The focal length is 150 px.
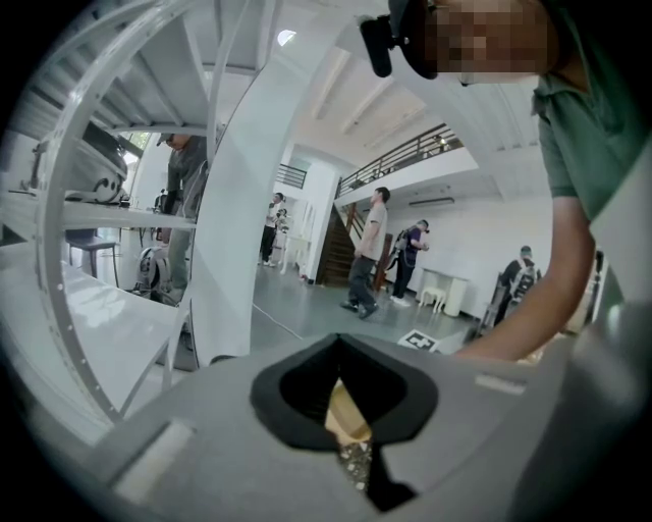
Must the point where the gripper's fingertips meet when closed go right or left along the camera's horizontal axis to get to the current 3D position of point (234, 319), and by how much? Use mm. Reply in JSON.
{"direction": "left", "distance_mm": 376}

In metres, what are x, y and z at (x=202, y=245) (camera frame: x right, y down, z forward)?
(-0.437, -0.049, 0.424)

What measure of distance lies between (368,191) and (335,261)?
2.142m

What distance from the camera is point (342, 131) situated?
4735mm

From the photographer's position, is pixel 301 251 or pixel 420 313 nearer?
pixel 420 313

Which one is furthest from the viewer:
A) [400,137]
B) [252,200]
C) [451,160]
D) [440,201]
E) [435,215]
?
[400,137]

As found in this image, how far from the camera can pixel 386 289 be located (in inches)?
139.67

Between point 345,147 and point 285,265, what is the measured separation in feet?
16.750

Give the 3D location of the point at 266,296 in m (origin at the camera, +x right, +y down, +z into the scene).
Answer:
(-0.774, 0.423, 1.683)

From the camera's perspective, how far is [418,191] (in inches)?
123.92

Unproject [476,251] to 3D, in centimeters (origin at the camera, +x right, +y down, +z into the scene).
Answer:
(290.2, -17.4, 245.8)

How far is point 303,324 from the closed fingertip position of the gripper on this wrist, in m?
1.342

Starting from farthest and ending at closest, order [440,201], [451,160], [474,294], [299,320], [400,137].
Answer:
[400,137] > [440,201] > [474,294] > [451,160] > [299,320]

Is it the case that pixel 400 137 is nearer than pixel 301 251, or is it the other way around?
pixel 301 251

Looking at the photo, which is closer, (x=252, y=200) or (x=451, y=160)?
(x=252, y=200)

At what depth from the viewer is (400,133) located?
13.204 ft

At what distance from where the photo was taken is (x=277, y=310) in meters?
1.440

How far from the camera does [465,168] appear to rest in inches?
67.07

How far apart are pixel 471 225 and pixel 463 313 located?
184.6 cm

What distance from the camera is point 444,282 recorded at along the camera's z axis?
2.849m

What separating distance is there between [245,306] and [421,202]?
398.7cm

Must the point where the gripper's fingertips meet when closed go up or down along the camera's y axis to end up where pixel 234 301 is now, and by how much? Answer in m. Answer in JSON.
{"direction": "down", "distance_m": 0.096}

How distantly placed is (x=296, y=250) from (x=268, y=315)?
6.119ft

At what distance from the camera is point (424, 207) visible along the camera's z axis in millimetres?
3522

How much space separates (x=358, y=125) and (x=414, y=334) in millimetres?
6324

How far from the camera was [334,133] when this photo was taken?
4.775 m

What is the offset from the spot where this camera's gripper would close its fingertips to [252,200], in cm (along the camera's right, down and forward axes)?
(-27.8, -25.3, 35.2)
